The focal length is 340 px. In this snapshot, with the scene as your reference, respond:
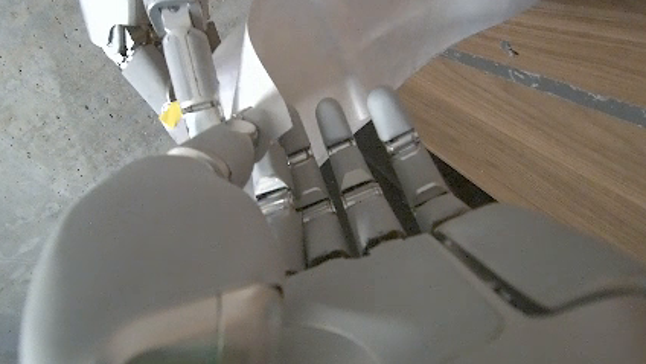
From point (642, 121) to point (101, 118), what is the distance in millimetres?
937

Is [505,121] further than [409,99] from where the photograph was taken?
No

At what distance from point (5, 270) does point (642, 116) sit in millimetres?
1292

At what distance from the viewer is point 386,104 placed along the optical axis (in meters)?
0.150

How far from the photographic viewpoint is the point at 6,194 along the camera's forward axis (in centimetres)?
76.3

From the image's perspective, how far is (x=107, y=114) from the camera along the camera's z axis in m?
0.782

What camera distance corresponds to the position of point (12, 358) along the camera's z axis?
39.38 inches

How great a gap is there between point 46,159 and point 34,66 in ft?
0.694

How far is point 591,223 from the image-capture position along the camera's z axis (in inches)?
16.59

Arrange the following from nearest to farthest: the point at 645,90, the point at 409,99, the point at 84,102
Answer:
the point at 645,90, the point at 409,99, the point at 84,102

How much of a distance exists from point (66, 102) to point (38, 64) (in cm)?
8.9

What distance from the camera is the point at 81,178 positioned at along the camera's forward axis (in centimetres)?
82.4

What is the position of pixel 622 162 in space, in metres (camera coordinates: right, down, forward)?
(0.259, -0.016, 0.333)

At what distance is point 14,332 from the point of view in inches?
37.64

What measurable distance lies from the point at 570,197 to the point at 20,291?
50.95 inches

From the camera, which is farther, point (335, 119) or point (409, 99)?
point (409, 99)

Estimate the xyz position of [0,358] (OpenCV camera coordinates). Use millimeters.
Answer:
(-1041, 525, 980)

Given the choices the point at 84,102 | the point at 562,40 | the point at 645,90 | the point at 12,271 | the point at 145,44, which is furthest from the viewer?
the point at 12,271

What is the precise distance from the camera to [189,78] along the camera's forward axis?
0.138 metres

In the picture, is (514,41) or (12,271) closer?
(514,41)

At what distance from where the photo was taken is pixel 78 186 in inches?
32.69

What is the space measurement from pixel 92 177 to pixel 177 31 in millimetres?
895

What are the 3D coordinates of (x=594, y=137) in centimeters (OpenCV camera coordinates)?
(24.4, -3.7, 34.2)
